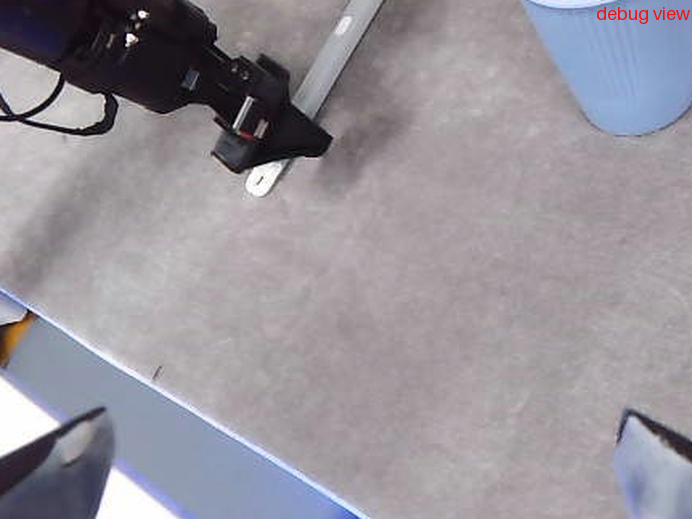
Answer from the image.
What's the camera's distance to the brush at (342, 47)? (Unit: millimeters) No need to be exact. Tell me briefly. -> Roughly 470mm from the viewpoint.
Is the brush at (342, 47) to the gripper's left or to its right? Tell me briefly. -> Left, that's it.
